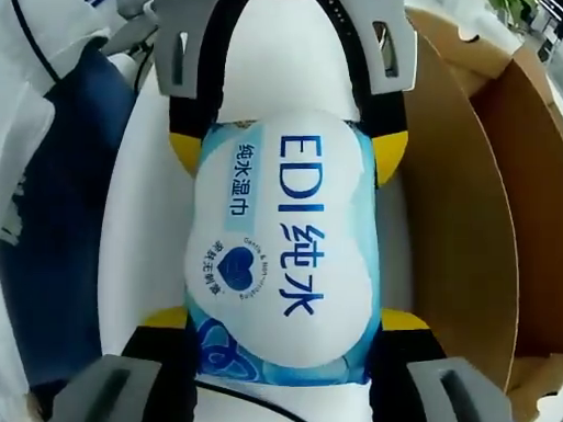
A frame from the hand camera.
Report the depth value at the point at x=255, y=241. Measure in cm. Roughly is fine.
9
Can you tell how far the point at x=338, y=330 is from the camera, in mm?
76
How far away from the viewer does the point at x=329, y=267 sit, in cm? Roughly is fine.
8
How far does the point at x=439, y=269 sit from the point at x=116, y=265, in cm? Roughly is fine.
22
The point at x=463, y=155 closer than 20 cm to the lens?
Yep.
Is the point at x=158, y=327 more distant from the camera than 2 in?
Yep.
